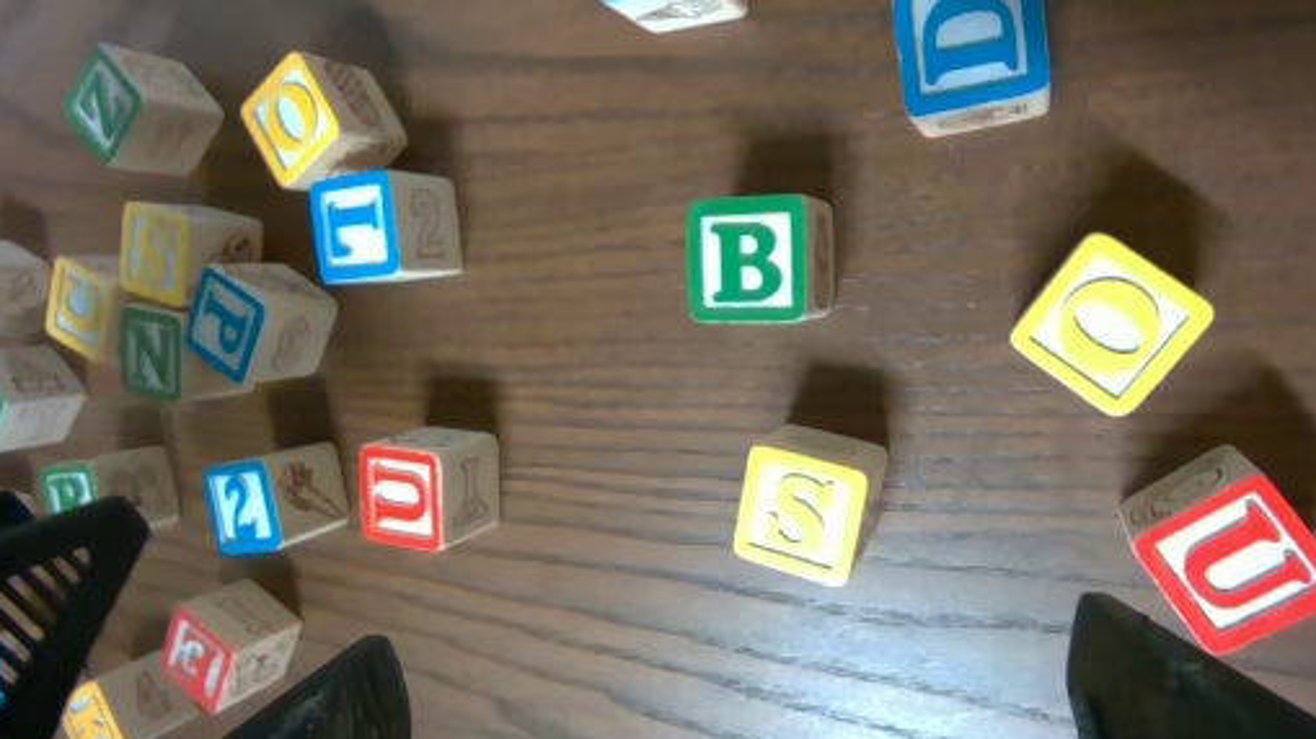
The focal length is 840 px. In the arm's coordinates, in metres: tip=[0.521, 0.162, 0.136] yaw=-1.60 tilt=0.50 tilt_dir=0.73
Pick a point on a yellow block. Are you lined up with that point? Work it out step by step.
Yellow block: at (1113, 321)
Spot straight below the gripper: (887, 487)
Offset right in the picture ≈ 0.049 m
Offset up in the picture ≈ 0.041 m
Picture right, in the arm's axes = (cos(yaw), sin(yaw)) = (cos(-1.60), sin(-1.60)) = (-0.029, -1.000)
Picture up, in the arm's axes = (-sin(yaw), cos(yaw)) = (1.000, -0.029)
Move = offset right * picture right + offset up * picture up = 0.049 * (-0.029, -1.000) + 0.041 * (1.000, -0.029) = (0.040, -0.050) m
New position = tip + move = (0.521, 0.162) + (0.040, -0.050) = (0.561, 0.112) m
Distance to move = sqrt(0.040^2 + (-0.050)^2) = 0.064 m
Lined up (within 0.02 m)? 0.064 >= 0.02, so no
